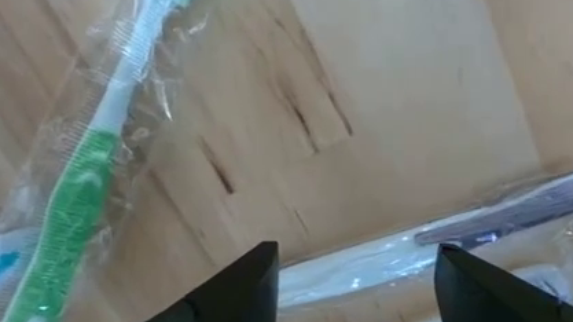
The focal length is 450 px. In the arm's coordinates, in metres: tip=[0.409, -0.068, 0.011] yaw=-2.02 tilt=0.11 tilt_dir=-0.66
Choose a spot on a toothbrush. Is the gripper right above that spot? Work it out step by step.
Toothbrush: at (66, 230)
Going straight down, the gripper lands at: (351, 231)
Offset right in the picture ≈ -0.075 m
Offset up in the picture ≈ 0.005 m
Picture right, in the arm's axes = (cos(yaw), sin(yaw)) = (cos(-2.02), sin(-2.02)) = (-0.434, -0.901)
Picture up, in the arm's axes = (-sin(yaw), cos(yaw)) = (0.901, -0.434)
Move = offset right × picture right + offset up × picture up = -0.075 × (-0.434, -0.901) + 0.005 × (0.901, -0.434) = (0.037, 0.065) m
Target = tip + move = (0.409, -0.068) + (0.037, 0.065) = (0.446, -0.003) m
Length of the move = √(0.037² + 0.065²) = 0.075 m
Lined up (within 0.02 m)? 0.075 ≥ 0.02, so no
